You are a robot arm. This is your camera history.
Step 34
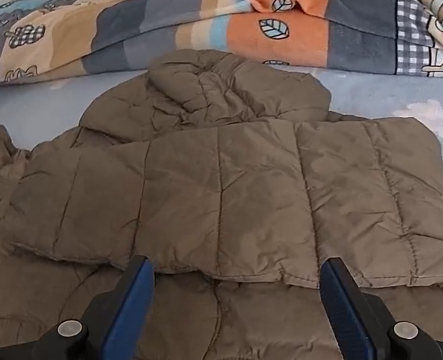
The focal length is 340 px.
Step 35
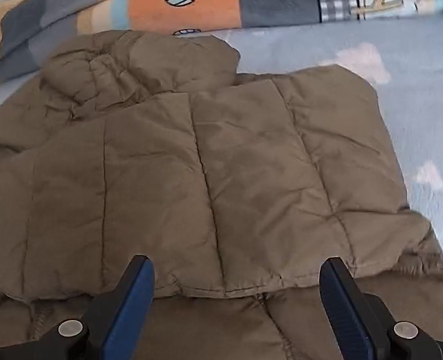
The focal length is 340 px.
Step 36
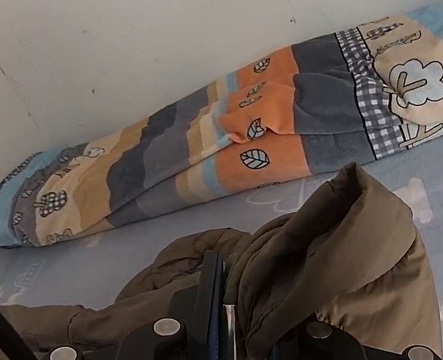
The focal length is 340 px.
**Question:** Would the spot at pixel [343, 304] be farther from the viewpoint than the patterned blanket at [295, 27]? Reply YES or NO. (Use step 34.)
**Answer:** NO

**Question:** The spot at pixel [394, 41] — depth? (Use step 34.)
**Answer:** 466 millimetres

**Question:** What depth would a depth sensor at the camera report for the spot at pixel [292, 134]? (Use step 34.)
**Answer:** 314 millimetres

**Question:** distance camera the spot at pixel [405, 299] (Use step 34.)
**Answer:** 199 millimetres

